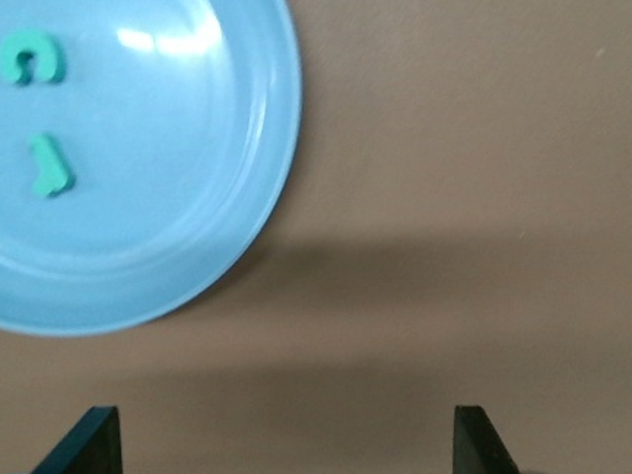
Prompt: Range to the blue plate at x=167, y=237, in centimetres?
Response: Looks like 24.4 cm.

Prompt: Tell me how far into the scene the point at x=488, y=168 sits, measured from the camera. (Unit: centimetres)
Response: The camera is 24.5 cm from the point at x=488, y=168.

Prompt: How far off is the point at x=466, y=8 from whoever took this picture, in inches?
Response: 9.1 in.

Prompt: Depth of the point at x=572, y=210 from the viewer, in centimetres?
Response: I'd estimate 24.8 cm.

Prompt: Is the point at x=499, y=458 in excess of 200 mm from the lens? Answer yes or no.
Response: no

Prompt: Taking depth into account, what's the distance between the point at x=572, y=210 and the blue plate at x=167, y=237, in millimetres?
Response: approx 178 mm

